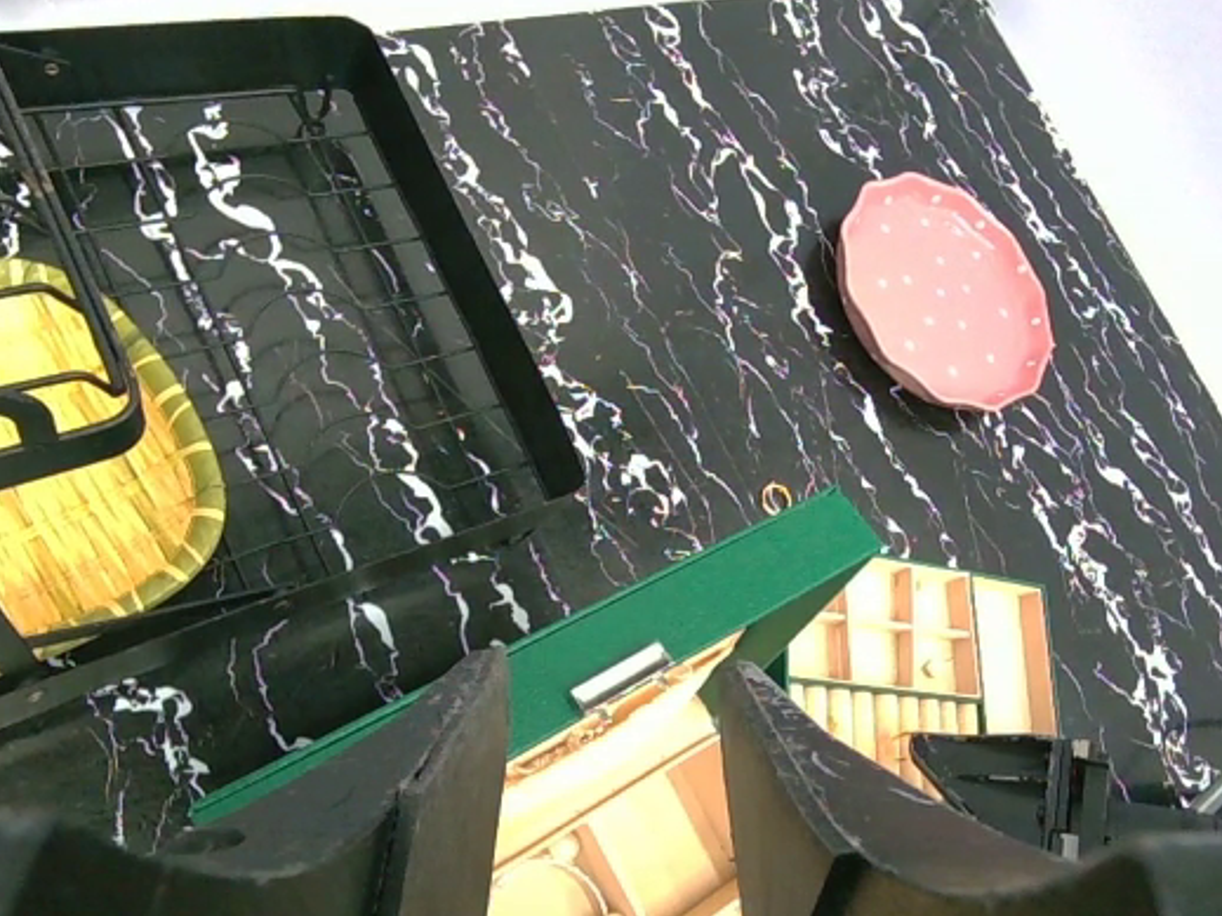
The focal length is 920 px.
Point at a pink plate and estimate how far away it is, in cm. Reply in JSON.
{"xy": [942, 293], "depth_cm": 69.6}
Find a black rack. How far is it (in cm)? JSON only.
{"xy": [241, 182], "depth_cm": 50.0}
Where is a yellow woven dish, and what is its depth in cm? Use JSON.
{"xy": [90, 542], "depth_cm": 38.9}
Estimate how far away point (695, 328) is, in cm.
60.2
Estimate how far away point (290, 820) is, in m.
0.08
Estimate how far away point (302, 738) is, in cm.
43.5
